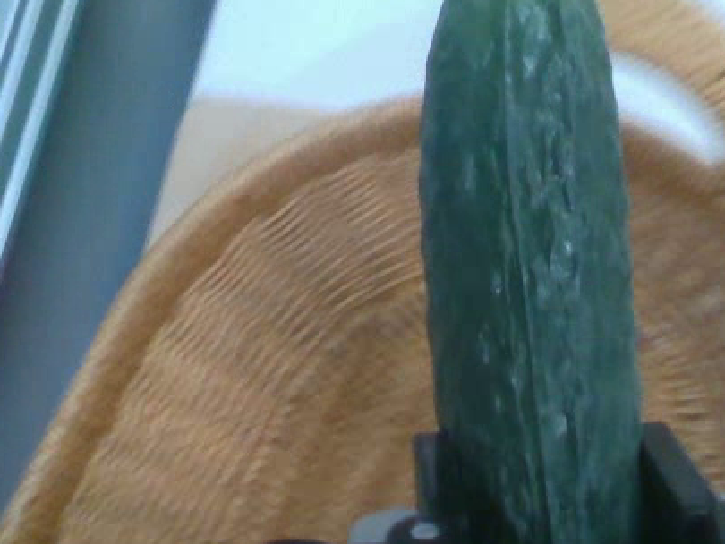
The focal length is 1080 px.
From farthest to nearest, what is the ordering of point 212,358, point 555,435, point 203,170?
point 203,170
point 212,358
point 555,435

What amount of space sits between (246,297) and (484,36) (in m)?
0.243

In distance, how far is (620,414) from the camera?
0.534 feet

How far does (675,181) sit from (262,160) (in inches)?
5.48

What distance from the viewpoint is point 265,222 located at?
1.283 ft

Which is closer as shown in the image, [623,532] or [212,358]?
[623,532]

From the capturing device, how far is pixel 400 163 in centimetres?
39.0

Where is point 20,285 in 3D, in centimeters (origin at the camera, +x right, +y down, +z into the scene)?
(-18.9, 0.8, 59.9)

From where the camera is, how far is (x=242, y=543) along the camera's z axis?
407 millimetres

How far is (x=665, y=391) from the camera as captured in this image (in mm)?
381

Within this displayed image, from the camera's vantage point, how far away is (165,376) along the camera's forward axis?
0.395 metres

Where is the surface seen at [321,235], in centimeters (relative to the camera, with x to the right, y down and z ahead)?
(-1.5, -1.4, 40.1)

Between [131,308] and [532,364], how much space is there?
238mm

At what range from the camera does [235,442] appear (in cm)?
41.0

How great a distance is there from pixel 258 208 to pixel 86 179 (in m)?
0.238

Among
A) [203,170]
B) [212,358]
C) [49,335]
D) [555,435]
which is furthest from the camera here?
[49,335]

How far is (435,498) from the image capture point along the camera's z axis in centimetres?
16.4

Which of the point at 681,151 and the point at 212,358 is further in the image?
the point at 212,358

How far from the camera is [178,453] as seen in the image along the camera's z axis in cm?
40.3

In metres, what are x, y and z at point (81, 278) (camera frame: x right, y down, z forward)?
(-0.153, 0.003, 0.589)

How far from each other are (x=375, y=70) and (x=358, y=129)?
87mm

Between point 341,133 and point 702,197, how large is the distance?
0.401 ft
